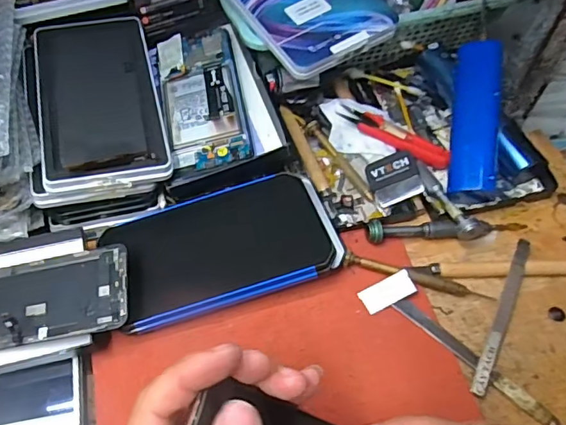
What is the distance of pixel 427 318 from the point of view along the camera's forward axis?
1.261 ft

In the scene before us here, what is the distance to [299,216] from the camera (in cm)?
40.3

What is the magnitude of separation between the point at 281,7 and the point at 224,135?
0.396ft

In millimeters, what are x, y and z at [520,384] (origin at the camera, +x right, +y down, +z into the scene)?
(159, 118, 365)

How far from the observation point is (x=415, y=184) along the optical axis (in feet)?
1.40

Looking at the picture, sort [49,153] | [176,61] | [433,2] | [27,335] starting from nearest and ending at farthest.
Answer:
[27,335]
[49,153]
[176,61]
[433,2]

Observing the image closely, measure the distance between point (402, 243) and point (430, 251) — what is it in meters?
0.02

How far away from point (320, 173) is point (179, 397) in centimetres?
27.6

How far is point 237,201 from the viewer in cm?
40.8

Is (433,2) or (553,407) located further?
(433,2)

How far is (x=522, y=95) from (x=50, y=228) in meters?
0.42

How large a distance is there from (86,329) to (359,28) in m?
0.32

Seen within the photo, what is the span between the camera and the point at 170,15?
473mm

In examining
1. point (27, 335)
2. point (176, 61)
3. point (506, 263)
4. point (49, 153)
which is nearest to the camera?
point (27, 335)

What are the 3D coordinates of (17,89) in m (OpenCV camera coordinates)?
(-0.222, -0.104, 0.396)

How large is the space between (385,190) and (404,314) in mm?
108

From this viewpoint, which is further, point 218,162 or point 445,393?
point 218,162

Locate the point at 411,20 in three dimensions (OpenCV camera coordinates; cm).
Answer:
(11.0, -16.8, 47.2)

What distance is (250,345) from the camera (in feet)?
1.19

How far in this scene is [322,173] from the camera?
1.454 ft

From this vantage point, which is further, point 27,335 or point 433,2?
point 433,2

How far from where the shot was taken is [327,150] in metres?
0.46

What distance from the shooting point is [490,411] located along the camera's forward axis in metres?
0.35
